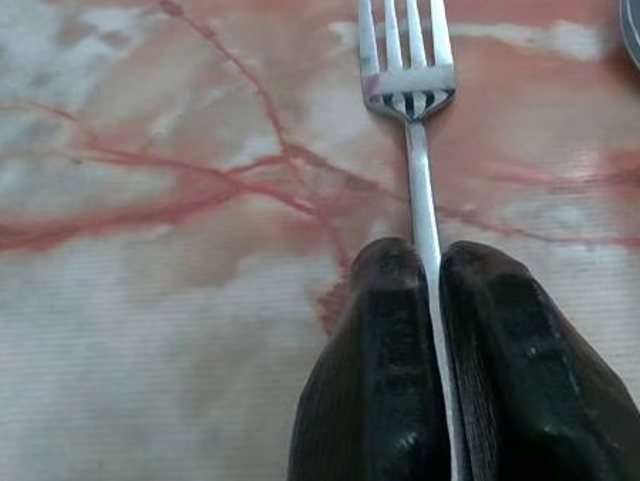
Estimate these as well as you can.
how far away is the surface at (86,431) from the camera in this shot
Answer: Roughly 10.5 centimeters from the viewpoint.
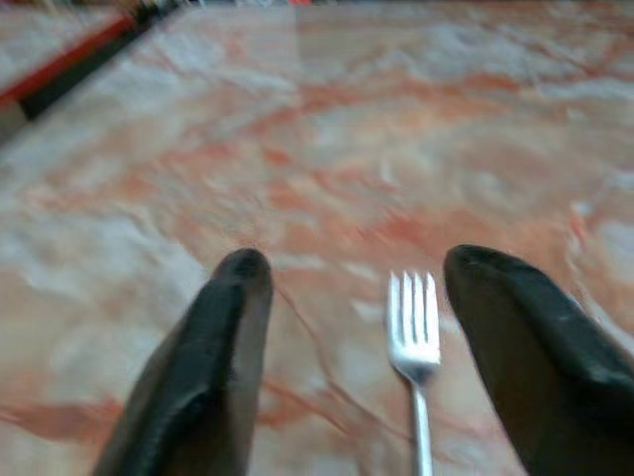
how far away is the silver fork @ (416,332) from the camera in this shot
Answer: Roughly 19.9 centimeters from the viewpoint.
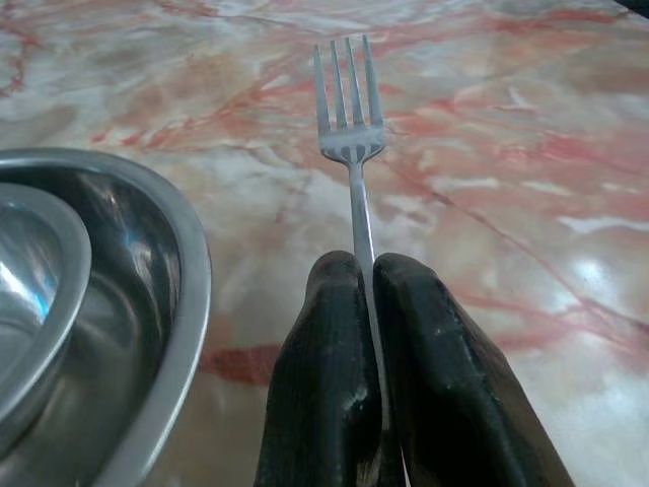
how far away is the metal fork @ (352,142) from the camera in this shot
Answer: Roughly 15.1 centimeters from the viewpoint.
